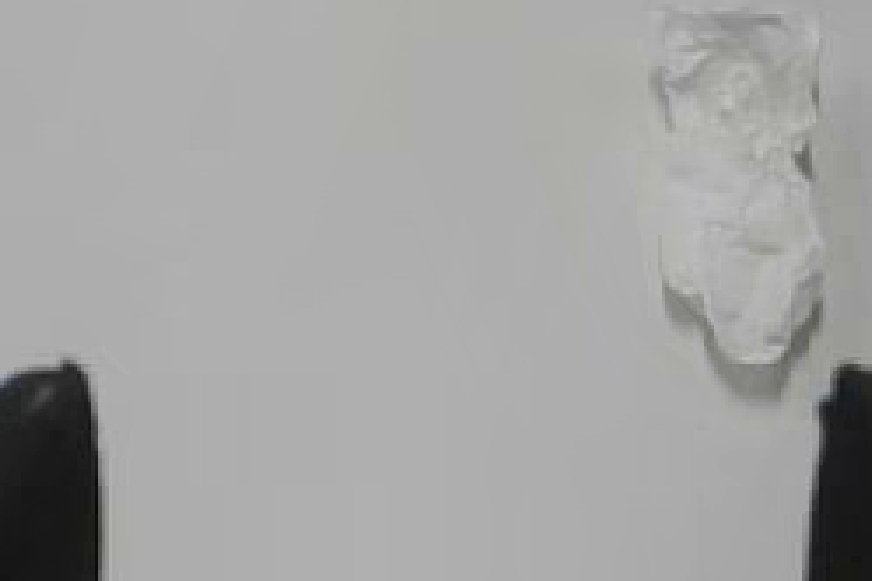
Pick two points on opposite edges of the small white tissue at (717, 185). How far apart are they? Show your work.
Real span ≈ 3.6 cm
Edges: (665, 186), (812, 184)
Span in the image = √((812 - 665)² + (186 - 184)²) = 147 px
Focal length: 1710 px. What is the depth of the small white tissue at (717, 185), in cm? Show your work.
Distance from the camera = focal length × real span / span in the image = 1710 × 3.6 / 147 = 41.9 cm
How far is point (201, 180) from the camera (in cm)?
44.4
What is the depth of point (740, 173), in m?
0.424
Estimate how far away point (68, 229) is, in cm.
43.4
